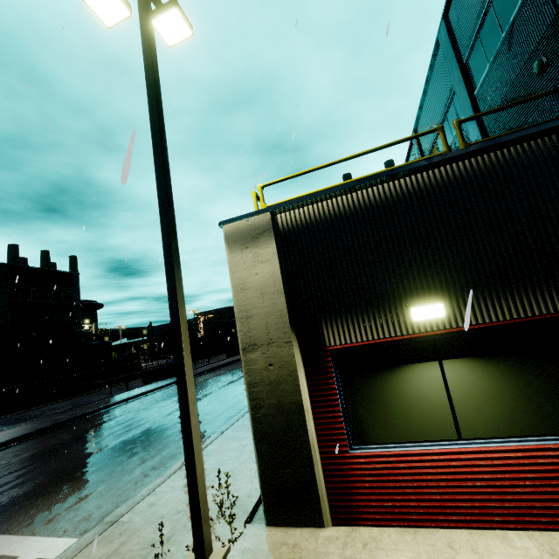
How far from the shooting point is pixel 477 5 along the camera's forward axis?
1005cm

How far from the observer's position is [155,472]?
739 centimetres

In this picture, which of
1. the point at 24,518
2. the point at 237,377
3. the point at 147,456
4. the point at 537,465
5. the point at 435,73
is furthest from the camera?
the point at 237,377

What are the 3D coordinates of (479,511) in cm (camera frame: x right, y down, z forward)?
(263, 304, 367)

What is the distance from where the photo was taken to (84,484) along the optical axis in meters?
7.45

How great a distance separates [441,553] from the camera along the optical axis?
329cm

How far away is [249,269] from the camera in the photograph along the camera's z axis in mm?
4816

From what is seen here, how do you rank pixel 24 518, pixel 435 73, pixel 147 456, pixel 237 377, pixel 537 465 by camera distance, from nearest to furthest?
pixel 537 465 < pixel 24 518 < pixel 147 456 < pixel 435 73 < pixel 237 377

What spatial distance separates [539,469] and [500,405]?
2.55 ft

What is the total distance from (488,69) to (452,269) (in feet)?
36.0

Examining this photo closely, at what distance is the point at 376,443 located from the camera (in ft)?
13.9

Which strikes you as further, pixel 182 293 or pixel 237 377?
pixel 237 377

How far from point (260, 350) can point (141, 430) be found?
1031cm

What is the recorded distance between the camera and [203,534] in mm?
3713

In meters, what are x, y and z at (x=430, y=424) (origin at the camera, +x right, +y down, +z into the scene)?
(2.19, 2.10, 4.05)

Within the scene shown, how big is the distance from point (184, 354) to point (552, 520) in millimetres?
5165

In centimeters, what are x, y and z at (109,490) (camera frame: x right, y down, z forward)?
(-417, 518, 686)

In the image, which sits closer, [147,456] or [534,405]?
[534,405]

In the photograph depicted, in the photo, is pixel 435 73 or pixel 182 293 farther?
pixel 435 73

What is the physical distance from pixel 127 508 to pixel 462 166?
331 inches

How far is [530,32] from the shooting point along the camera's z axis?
7.96 m

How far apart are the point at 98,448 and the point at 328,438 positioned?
33.5 feet

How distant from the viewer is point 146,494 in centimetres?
576
